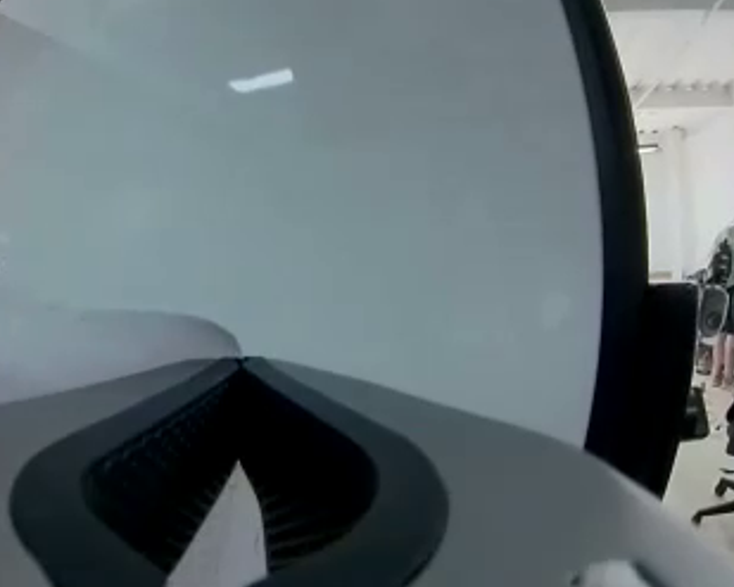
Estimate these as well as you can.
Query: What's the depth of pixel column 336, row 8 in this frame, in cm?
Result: 17.0 centimetres
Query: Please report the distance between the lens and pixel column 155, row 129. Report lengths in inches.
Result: 8.3 inches
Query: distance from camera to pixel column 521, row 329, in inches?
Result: 6.4 inches
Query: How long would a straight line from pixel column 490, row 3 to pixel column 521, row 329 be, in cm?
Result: 15.5 centimetres
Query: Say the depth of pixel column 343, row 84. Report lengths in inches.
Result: 6.8 inches
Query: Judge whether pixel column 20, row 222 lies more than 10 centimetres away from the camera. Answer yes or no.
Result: Yes
